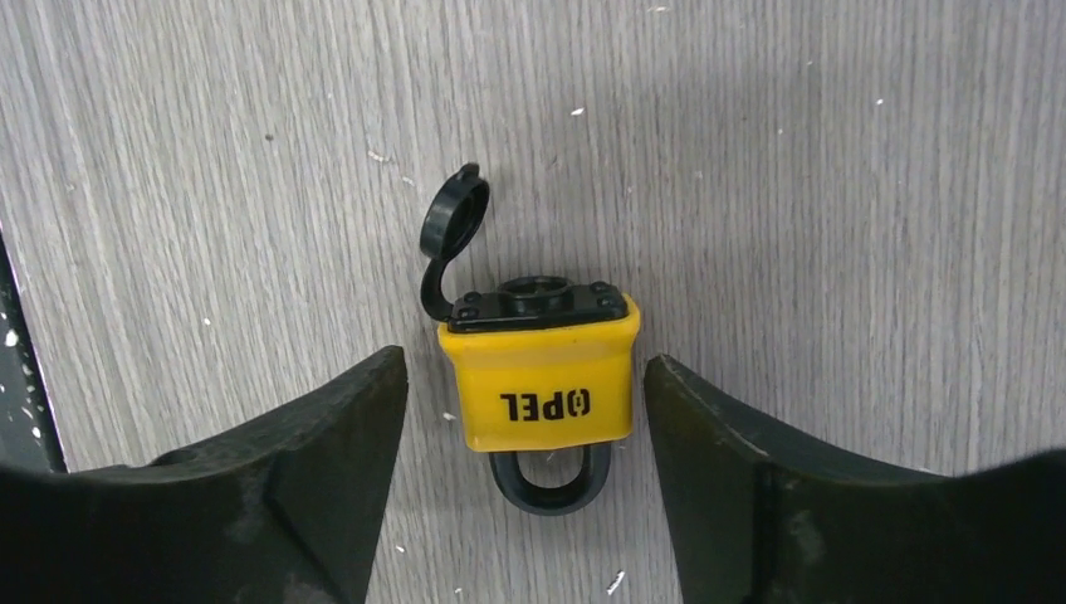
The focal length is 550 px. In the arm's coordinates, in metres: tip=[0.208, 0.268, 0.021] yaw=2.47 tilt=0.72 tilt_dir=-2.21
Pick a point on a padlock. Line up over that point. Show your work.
Padlock: pixel (541, 378)
Spot straight below the gripper: (524, 365)
Offset right in the image ~ 0.005 m
Offset up in the image ~ 0.003 m
Image right, in the arm's axes = (cos(yaw), sin(yaw)) = (cos(2.47), sin(2.47)) = (-0.783, 0.622)
Image up, in the arm's axes = (-sin(yaw), cos(yaw)) = (-0.622, -0.783)
Move = offset right * image right + offset up * image up = 0.005 * (-0.783, 0.622) + 0.003 * (-0.622, -0.783) = (-0.006, 0.001) m
New position = tip + move = (0.208, 0.268) + (-0.006, 0.001) = (0.202, 0.269) m
Length of the move = sqrt((-0.006)**2 + 0.001**2) = 0.006 m
Lined up before moving (within 0.02 m)? 0.006 < 0.02, so yes
